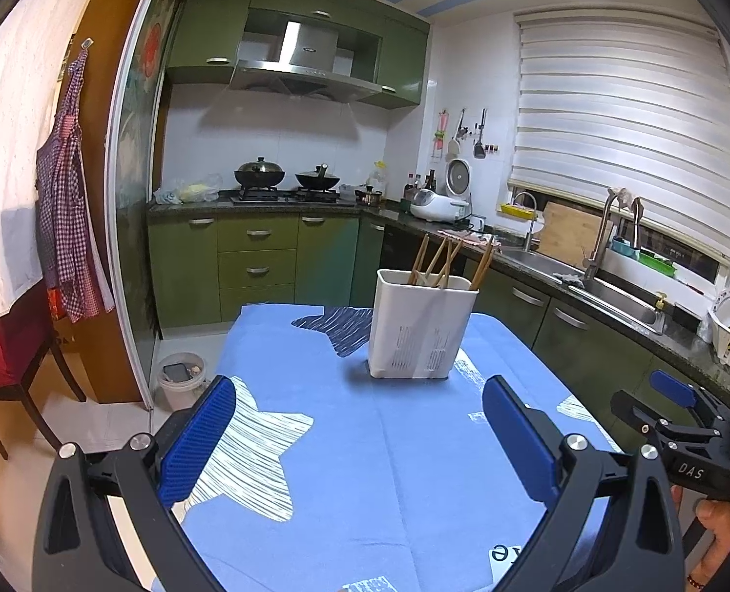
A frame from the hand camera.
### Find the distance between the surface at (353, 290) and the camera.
203.8 cm

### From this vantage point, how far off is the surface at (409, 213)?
188.0 cm

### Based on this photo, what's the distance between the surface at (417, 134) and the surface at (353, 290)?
125.0 cm

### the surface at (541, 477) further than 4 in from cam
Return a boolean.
false

